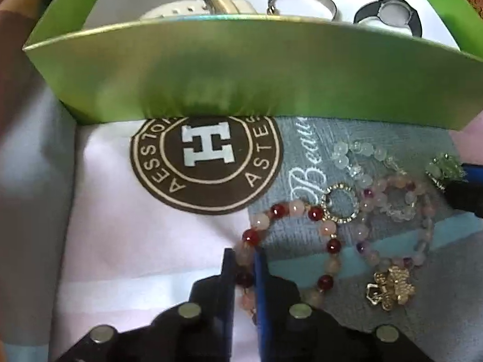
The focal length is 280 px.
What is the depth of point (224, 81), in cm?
13.0
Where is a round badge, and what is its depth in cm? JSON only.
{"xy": [203, 165], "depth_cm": 14.5}
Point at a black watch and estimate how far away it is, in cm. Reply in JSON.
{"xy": [394, 12], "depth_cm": 18.5}
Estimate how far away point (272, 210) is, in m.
0.14
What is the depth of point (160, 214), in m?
0.13
